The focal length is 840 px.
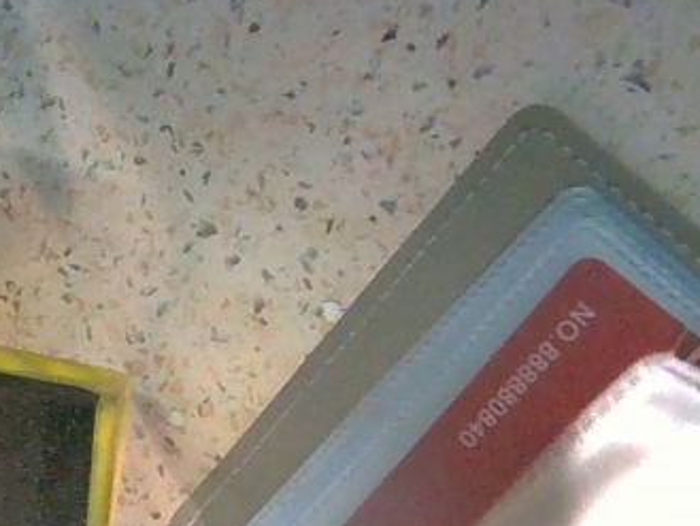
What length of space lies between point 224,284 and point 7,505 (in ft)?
0.202

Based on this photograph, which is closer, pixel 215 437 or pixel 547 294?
pixel 547 294

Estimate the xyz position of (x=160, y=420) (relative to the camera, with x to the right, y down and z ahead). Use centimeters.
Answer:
(-3.8, 3.2, 16.3)

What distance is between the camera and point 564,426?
122mm

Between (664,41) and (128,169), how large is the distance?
97mm

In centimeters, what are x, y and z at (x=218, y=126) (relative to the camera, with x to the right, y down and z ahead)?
(-2.5, -2.5, 15.4)

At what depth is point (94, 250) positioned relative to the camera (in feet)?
0.551

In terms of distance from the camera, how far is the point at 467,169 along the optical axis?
13.5cm

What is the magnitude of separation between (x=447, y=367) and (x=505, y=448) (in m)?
0.015

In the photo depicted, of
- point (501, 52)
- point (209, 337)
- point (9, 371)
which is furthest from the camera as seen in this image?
point (209, 337)

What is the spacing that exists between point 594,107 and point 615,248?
24mm

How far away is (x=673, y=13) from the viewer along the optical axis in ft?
0.403

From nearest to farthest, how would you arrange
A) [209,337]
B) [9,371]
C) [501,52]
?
[9,371] < [501,52] < [209,337]

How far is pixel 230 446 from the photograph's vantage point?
15.7 cm

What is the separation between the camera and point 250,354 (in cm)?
15.4

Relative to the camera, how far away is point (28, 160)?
174mm

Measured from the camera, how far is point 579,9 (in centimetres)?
12.8

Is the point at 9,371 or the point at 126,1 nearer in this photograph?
the point at 9,371

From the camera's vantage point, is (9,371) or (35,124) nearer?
(9,371)

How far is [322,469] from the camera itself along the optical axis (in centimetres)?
13.9

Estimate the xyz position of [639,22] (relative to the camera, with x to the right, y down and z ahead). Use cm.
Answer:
(4.1, -3.4, 12.5)

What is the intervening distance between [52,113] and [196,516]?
8.8cm
